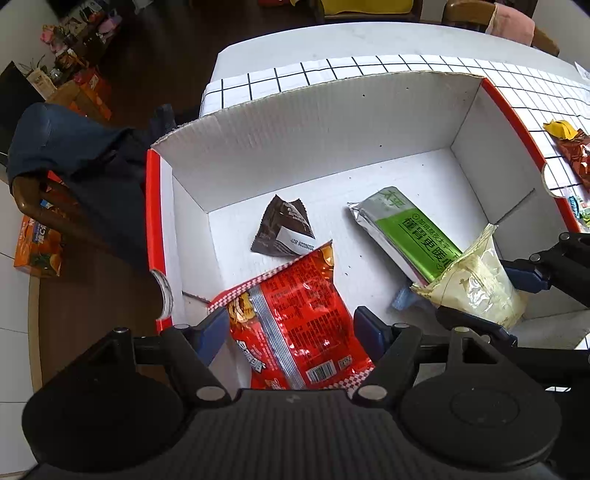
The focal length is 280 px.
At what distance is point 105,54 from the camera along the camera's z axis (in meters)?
1.880

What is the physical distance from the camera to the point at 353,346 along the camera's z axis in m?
0.177

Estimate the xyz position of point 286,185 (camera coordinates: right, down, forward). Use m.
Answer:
(-0.005, -0.058, 0.261)

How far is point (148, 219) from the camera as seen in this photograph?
14.8cm

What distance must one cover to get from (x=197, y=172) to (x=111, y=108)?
1996mm

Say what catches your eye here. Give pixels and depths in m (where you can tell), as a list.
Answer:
- dark blue garment (66, 147): 0.431 m
- white cardboard box (331, 129): 0.207 m
- red snack bag (295, 318): 0.175 m
- orange carton (36, 243)
- dark brown wrapper (281, 232): 0.215 m
- orange-brown packet (571, 151)

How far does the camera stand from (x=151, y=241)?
14.3 centimetres

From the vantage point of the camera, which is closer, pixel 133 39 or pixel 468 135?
pixel 468 135

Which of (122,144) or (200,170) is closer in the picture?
(200,170)

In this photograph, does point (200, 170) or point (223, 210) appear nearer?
point (200, 170)

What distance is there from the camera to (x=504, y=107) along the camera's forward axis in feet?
0.494

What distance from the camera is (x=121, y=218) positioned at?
56.1 centimetres

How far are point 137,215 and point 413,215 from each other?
610 mm

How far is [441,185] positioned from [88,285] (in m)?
1.429

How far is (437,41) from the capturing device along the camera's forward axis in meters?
0.336

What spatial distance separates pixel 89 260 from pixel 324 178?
134.9 cm

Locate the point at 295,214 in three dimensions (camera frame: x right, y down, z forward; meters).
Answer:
(0.003, -0.025, 0.211)

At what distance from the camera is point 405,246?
19.4 cm
